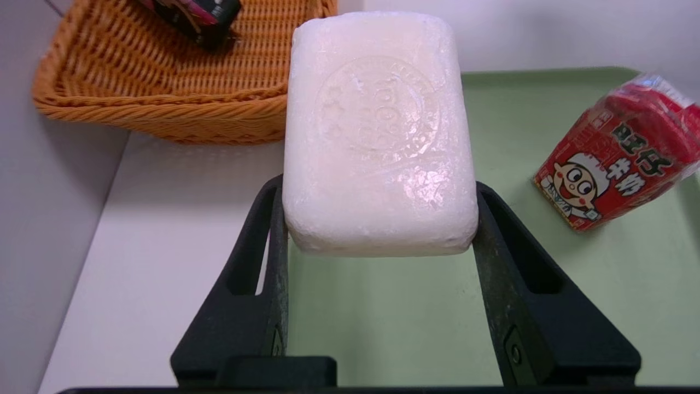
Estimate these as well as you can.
camera depth of pixel (258,235):
10.5 cm.
camera depth of pixel (209,38):
30.5 cm.
camera depth of pixel (676,236):
22.2 cm.
camera depth of pixel (608,261):
22.1 cm.
camera depth of pixel (444,33):
12.8 cm.
